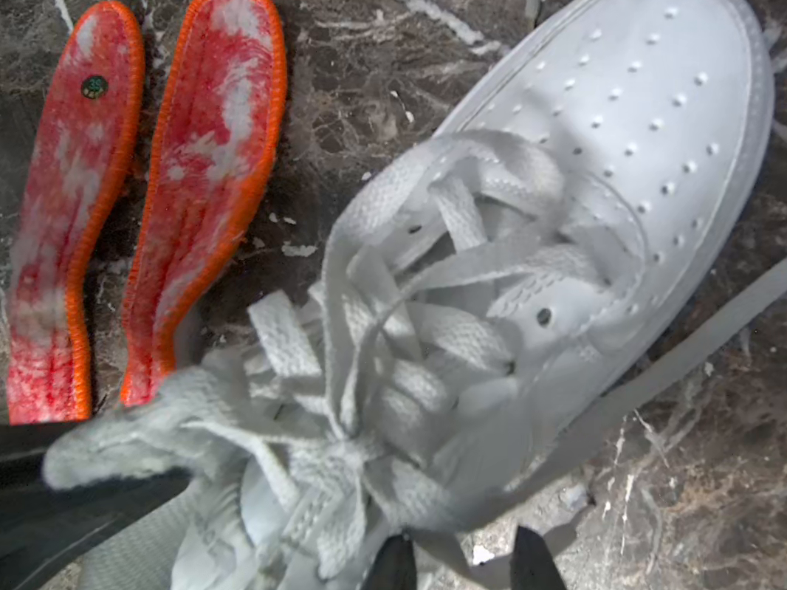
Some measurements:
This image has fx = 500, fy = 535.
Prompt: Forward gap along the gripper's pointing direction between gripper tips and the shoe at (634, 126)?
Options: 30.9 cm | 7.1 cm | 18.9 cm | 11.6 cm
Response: 7.1 cm

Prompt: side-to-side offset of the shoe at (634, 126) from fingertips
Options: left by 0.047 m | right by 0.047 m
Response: right by 0.047 m

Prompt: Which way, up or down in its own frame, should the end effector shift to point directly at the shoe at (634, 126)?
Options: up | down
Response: up

